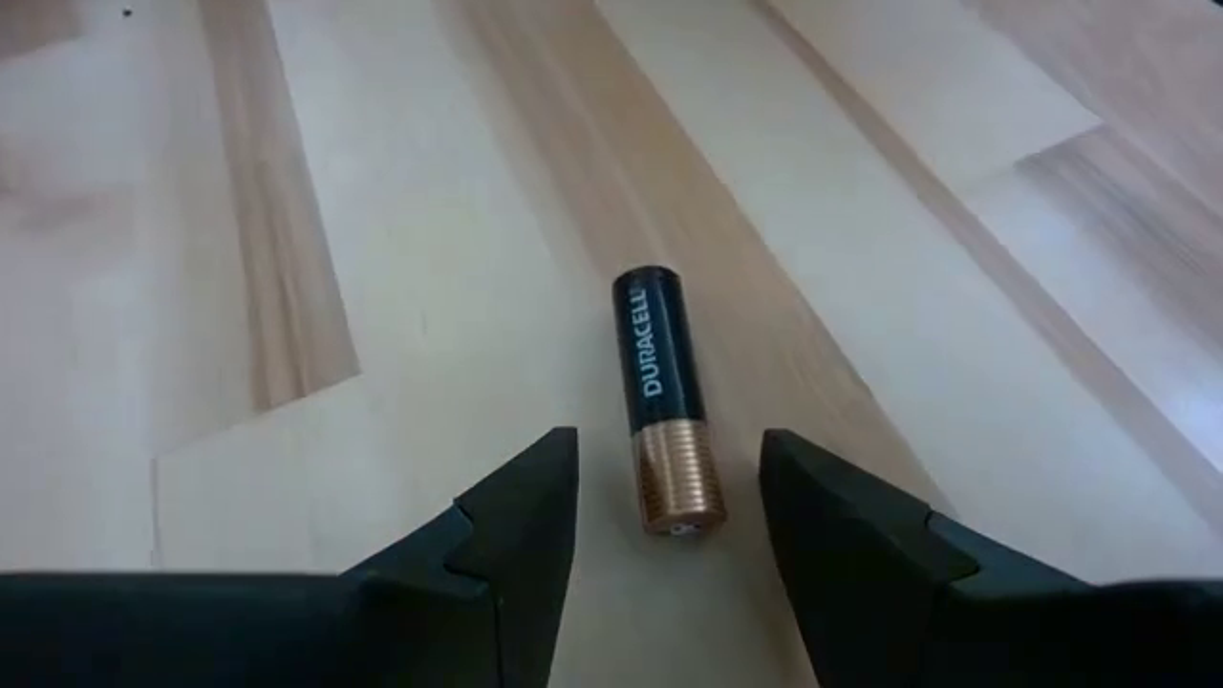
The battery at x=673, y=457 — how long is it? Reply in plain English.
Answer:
At full length, the battery at x=673, y=457 measures close to 4.5 cm.
